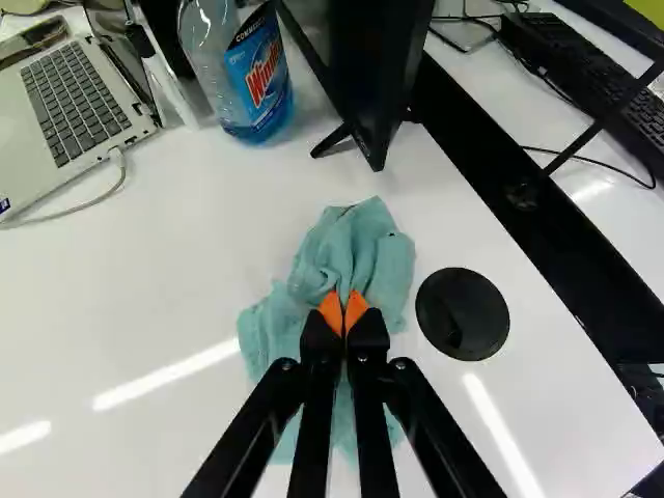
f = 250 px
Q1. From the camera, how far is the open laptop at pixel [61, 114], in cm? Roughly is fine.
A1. 33

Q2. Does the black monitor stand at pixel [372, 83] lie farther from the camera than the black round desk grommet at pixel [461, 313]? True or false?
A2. False.

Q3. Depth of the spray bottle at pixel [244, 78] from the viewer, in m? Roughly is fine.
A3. 0.25

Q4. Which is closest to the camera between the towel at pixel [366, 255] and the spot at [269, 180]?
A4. towel at pixel [366, 255]

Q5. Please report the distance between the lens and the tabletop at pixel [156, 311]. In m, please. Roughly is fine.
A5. 0.25

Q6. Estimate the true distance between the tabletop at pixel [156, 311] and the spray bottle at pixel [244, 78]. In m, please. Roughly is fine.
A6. 0.25

